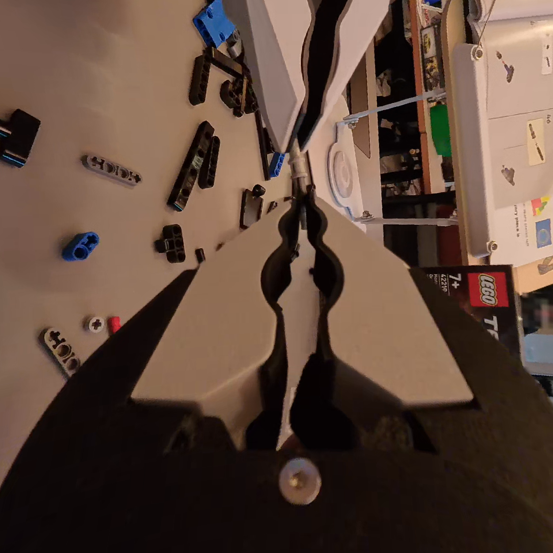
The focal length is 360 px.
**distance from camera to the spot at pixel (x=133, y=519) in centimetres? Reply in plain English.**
The spot at pixel (x=133, y=519) appears at a camera distance of 5.1 cm.

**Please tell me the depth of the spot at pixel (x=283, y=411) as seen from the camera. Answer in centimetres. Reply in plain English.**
The range from the camera to the spot at pixel (x=283, y=411) is 33.7 cm.

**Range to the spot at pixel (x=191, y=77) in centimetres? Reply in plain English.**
The spot at pixel (x=191, y=77) sits 23.6 cm from the camera.

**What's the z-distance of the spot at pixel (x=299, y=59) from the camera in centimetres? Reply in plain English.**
The spot at pixel (x=299, y=59) sits 11.7 cm from the camera.

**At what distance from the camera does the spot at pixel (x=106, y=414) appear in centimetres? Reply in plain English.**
From where the picture was taken, the spot at pixel (x=106, y=414) is about 6.7 cm away.

